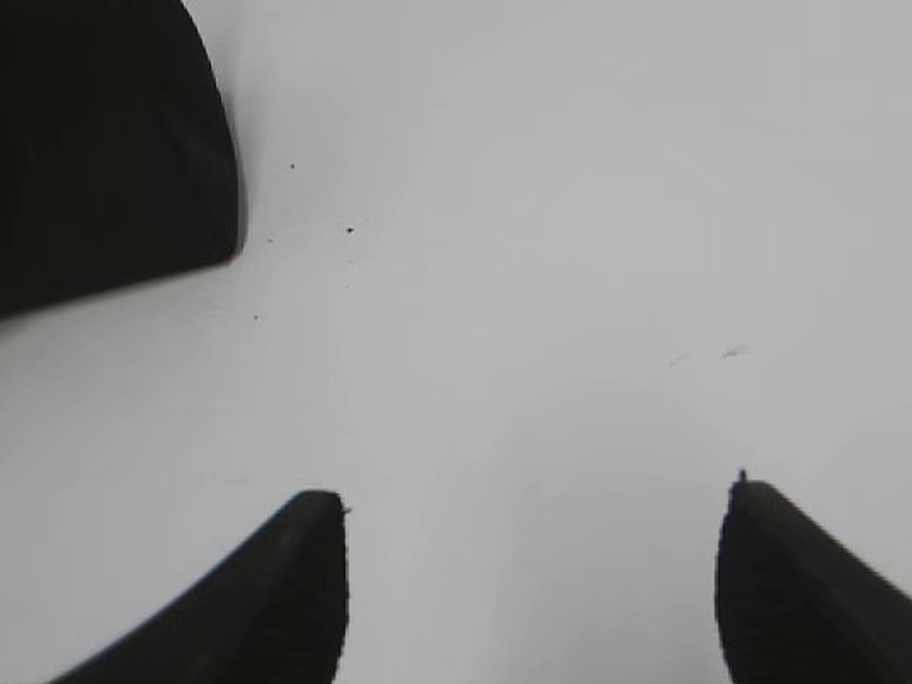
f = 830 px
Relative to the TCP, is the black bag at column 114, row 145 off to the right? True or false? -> False.
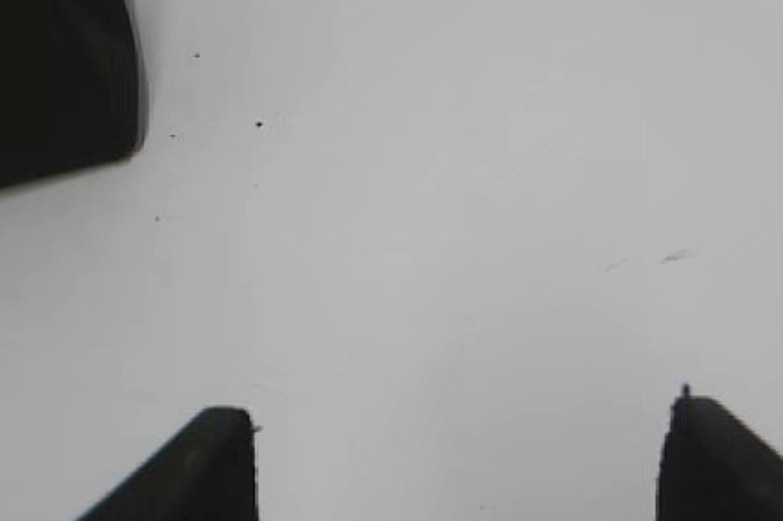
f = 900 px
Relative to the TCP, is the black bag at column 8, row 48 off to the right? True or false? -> False.
